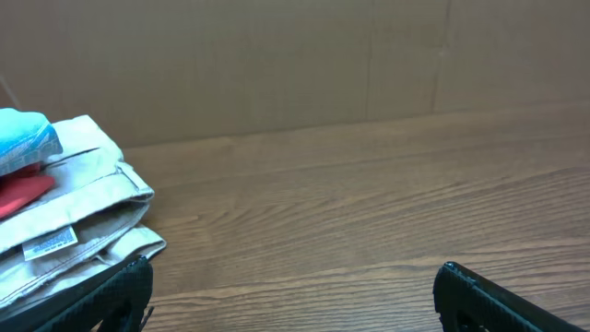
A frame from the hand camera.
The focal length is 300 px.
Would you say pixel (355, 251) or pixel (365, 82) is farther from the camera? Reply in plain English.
Pixel (365, 82) is the more distant one.
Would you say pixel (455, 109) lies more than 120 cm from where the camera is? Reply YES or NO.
NO
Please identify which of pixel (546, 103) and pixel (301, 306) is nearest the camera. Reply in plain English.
Pixel (301, 306), by the look of it.
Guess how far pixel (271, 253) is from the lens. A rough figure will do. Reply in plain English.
About 33 cm from the camera.
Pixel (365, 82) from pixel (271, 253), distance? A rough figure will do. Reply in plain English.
About 41 cm apart.
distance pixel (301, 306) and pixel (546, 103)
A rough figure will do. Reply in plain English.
Roughly 71 cm.
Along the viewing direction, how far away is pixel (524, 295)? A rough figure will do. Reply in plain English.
Maybe 26 cm.
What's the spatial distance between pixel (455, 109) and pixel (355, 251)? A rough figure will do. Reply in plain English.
It comes to 47 cm.
